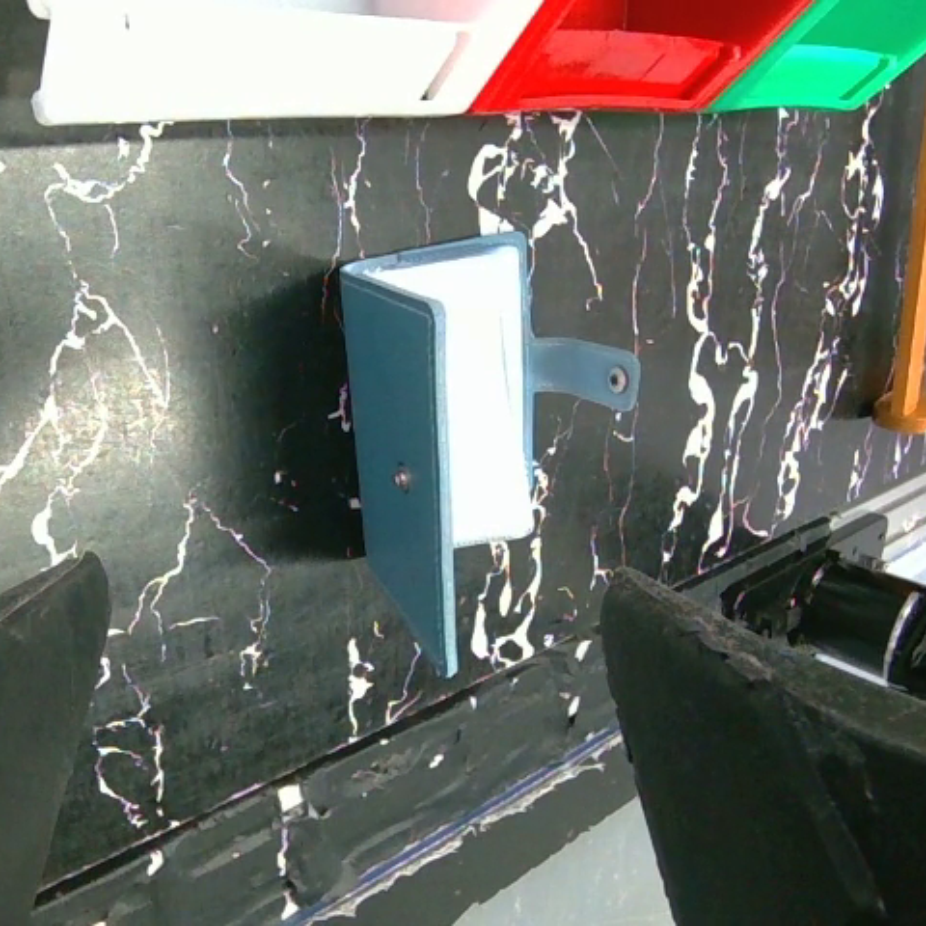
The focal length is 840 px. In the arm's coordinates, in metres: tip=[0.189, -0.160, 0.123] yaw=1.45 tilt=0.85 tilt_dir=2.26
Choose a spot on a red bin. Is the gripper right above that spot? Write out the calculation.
Red bin: pixel (606, 53)
Where the gripper would land: (109, 442)
Offset right in the image ≈ 0.145 m
Offset up in the image ≈ 0.108 m
Image right, in the arm's axes = (cos(yaw), sin(yaw)) = (cos(1.45), sin(1.45)) = (0.121, 0.993)
Image up, in the arm's axes = (-sin(yaw), cos(yaw)) = (-0.993, 0.121)
Move = offset right · image right + offset up · image up = 0.145 · (0.121, 0.993) + 0.108 · (-0.993, 0.121) = (-0.090, 0.157) m
Target = tip + move = (0.189, -0.160) + (-0.090, 0.157) = (0.099, -0.003) m
Length of the move = √((-0.090)² + 0.157²) = 0.181 m
Lined up (within 0.02 m)? 0.181 ≥ 0.02, so no
